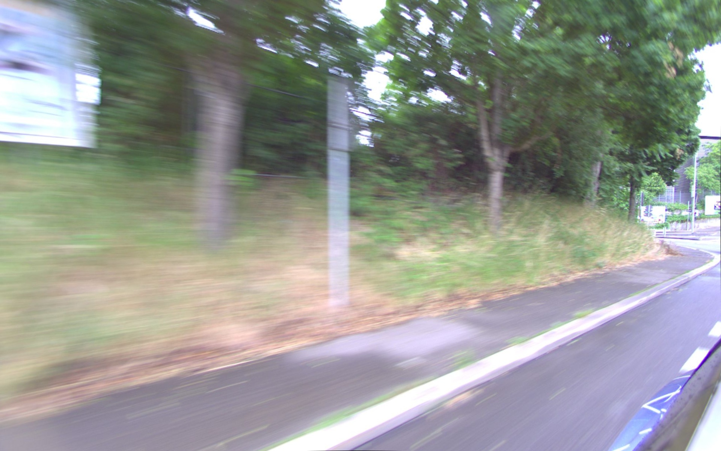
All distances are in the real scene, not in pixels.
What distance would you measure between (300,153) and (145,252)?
5.41 metres

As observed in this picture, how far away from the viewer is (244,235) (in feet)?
18.3

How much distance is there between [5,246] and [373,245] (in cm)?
487

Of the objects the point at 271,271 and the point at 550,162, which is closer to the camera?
the point at 271,271

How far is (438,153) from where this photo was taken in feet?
37.0

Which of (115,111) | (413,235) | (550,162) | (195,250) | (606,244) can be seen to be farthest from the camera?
(550,162)

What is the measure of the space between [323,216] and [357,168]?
10.5 ft

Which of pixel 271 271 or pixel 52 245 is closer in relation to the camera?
pixel 52 245

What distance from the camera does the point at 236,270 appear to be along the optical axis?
498 centimetres

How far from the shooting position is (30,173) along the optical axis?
5070mm

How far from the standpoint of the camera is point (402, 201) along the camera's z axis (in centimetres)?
985

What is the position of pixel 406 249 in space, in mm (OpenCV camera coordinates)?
(1051, 560, 7666)

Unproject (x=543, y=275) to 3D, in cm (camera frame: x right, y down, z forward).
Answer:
(422, 117, 837)

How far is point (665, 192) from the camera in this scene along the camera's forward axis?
59739 millimetres

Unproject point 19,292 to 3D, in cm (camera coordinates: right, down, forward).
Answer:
(-302, 62, 335)

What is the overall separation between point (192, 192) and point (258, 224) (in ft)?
3.71

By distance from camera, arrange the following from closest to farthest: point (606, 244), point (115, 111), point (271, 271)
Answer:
1. point (271, 271)
2. point (115, 111)
3. point (606, 244)

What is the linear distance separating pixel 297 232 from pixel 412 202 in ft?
14.0

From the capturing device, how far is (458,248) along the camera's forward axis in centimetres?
755

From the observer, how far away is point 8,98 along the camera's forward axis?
5174 millimetres

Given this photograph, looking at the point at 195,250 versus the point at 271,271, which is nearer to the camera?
the point at 195,250

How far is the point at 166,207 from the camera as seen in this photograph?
576cm

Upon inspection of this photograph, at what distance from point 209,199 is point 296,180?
3381mm
